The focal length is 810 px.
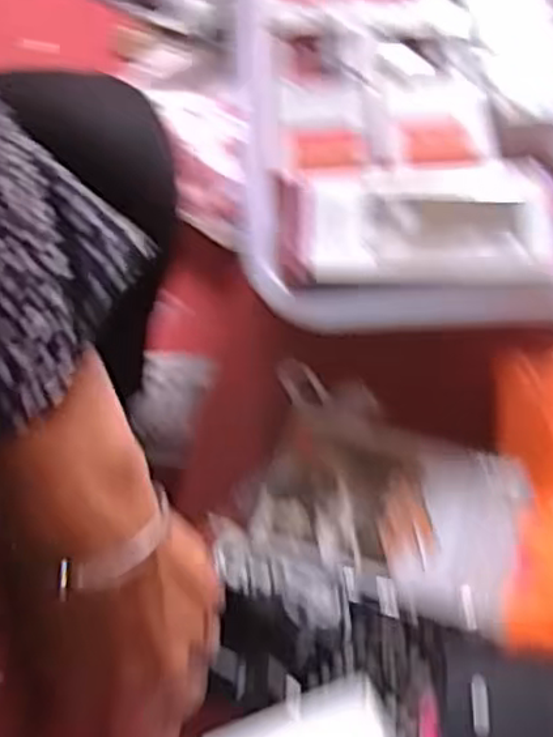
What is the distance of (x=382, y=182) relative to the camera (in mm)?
531

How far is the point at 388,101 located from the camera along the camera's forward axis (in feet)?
1.873

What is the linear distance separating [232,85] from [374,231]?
44.4 centimetres

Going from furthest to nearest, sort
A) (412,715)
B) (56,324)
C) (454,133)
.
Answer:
(454,133), (412,715), (56,324)

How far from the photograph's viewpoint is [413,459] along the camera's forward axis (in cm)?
53.8

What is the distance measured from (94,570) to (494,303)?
0.291 m

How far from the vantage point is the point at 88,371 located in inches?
12.73

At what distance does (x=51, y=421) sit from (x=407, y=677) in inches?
11.71

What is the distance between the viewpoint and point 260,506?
53.5 cm

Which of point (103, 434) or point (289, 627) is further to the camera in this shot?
point (289, 627)

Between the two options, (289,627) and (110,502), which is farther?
(289,627)

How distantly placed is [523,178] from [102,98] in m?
0.284

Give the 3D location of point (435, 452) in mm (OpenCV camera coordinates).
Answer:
(106, 53, 538)

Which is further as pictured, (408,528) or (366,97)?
(366,97)

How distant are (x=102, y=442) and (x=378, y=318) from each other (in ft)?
0.761

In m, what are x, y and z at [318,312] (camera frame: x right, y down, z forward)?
(0.028, -0.037, 0.515)

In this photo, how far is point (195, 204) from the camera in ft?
2.651

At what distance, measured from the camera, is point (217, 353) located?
0.785 metres

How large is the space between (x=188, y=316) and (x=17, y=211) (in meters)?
0.478

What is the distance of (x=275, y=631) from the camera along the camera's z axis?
1.661 ft

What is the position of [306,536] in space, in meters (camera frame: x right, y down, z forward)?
(0.021, 0.101, 0.523)

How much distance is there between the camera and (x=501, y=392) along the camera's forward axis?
1.872 feet

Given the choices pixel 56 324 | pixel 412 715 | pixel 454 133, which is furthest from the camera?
pixel 454 133
